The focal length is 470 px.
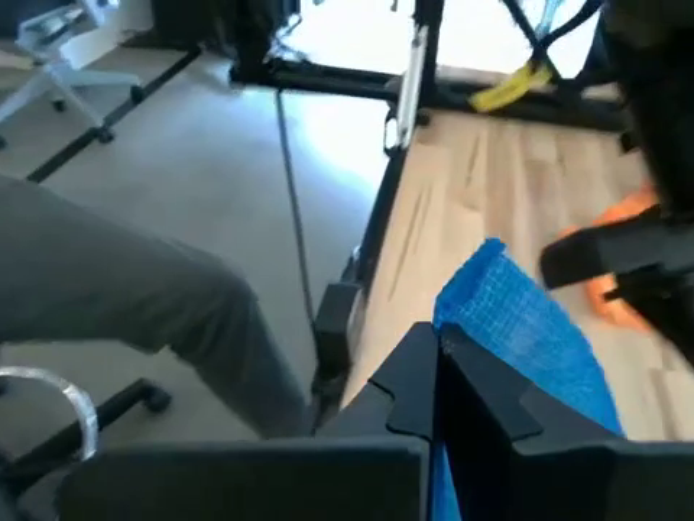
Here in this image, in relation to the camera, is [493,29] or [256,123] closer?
[493,29]

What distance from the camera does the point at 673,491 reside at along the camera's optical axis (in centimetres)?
3.3

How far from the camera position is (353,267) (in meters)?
0.41

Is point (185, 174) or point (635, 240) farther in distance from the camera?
point (185, 174)

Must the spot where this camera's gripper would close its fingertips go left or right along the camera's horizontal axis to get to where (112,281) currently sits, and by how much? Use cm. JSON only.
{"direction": "left", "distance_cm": 26.1}

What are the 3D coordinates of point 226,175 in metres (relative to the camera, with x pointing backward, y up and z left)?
(-1.868, 0.327, 0.463)

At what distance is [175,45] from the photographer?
283.0cm

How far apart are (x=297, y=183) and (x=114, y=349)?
871 mm

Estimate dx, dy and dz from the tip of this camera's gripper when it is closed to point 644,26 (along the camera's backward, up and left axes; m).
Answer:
(-0.073, 0.116, -0.101)

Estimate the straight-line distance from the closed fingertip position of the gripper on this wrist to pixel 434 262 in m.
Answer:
0.33

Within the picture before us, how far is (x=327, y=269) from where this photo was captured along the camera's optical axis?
1.48m

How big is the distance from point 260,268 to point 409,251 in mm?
1096

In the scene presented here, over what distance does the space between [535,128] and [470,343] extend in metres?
0.62

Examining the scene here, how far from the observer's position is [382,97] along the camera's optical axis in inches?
25.67

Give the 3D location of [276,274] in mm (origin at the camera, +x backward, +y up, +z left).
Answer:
(-1475, -43, 213)

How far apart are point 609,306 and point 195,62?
9.009ft

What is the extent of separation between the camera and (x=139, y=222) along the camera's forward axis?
5.470 ft

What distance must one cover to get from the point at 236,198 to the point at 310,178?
289mm

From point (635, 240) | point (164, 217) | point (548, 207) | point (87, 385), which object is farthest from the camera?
point (164, 217)

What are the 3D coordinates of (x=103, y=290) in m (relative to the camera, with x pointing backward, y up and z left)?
(-0.500, -0.030, 0.247)

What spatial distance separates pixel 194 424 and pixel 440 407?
1.12 m

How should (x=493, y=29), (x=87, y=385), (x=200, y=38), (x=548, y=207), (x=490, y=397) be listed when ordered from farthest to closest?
(x=200, y=38)
(x=87, y=385)
(x=493, y=29)
(x=548, y=207)
(x=490, y=397)

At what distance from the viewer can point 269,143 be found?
2039 millimetres

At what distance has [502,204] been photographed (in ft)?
1.63

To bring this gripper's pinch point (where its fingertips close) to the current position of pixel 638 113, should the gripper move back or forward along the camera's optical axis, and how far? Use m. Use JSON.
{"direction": "forward", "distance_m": 0.097}

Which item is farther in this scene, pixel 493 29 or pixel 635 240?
pixel 493 29

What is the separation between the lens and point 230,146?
6.626 ft
